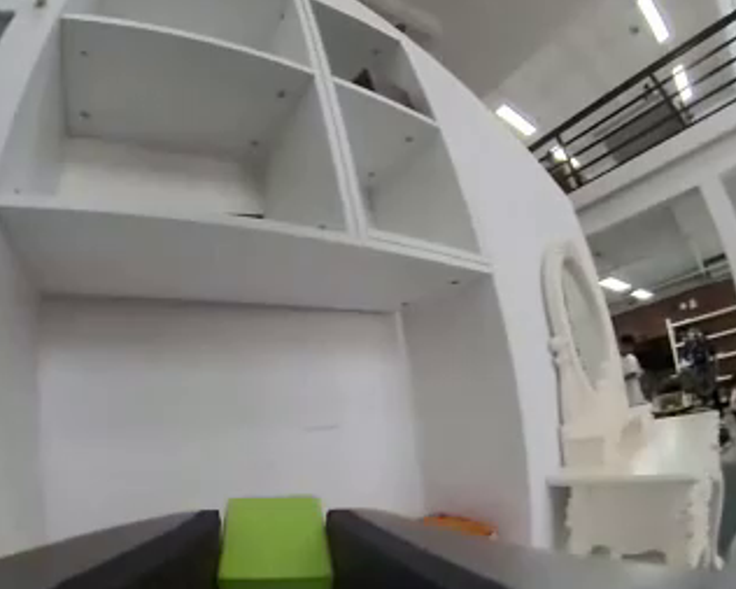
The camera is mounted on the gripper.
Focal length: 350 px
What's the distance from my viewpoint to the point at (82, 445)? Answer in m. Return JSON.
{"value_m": 0.319}
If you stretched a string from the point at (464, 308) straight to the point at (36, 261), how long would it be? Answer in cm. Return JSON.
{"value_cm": 64.0}
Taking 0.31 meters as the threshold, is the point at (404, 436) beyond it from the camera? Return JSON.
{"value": true}
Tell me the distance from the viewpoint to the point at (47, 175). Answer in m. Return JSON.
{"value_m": 0.339}
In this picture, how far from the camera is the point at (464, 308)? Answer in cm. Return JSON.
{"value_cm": 64.1}
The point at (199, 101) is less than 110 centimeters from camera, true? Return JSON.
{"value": true}
